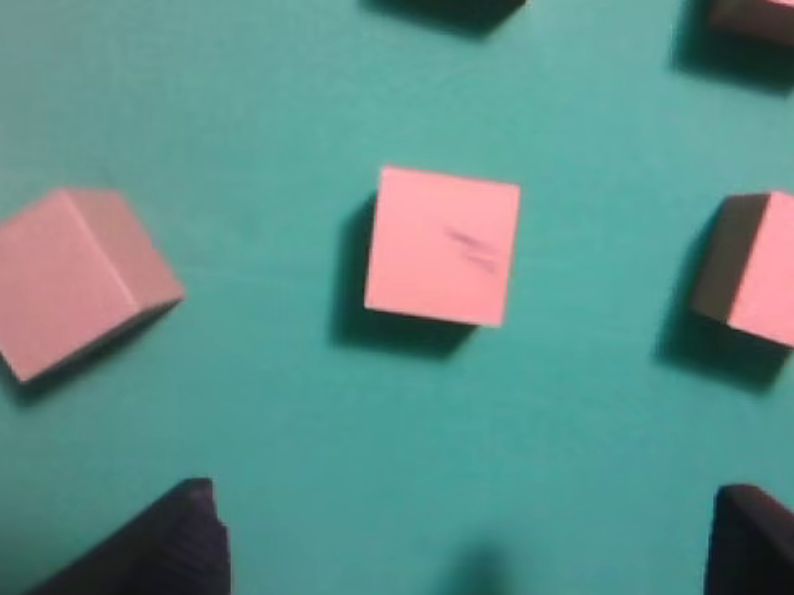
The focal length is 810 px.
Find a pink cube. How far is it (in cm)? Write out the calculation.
Position in the image: (70, 271)
Opposite edges: (23, 212), (103, 340)
Size in pixels = sqrt((103 - 23)^2 + (340 - 212)^2) = 151 px
True size ≈ 3.1 cm
Depth = focal length * true size / size in pixels = 810 * 3.1 / 151 = 16.6 cm
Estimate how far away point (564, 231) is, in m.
0.201
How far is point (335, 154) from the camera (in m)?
0.197
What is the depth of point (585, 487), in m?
0.208
